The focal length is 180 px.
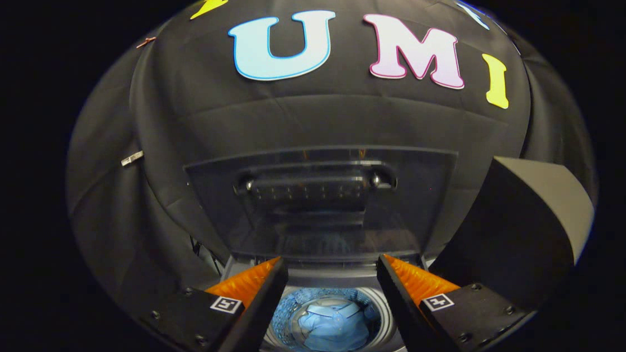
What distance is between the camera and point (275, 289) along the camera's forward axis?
105mm

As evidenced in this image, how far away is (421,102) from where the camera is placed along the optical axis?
0.465 metres

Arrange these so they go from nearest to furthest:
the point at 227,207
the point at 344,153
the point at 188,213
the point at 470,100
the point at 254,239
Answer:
the point at 344,153 < the point at 227,207 < the point at 254,239 < the point at 470,100 < the point at 188,213

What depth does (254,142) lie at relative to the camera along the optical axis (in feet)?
1.784

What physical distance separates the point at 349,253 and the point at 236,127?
1.641 feet

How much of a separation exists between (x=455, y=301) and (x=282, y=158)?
0.677 feet

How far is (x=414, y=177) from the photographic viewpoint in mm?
198

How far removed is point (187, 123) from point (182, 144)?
95mm

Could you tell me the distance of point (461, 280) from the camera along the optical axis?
188 millimetres

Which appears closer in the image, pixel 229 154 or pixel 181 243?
pixel 229 154

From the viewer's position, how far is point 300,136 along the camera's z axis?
53.7cm

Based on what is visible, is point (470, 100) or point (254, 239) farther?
point (470, 100)

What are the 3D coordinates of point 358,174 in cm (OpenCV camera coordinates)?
(5.0, -0.3, 19.9)

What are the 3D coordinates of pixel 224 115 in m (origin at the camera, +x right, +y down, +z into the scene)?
(-0.276, -0.218, 0.493)

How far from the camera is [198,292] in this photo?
0.216 feet

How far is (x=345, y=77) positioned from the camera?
446 mm

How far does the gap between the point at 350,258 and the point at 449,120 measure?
23.71 inches
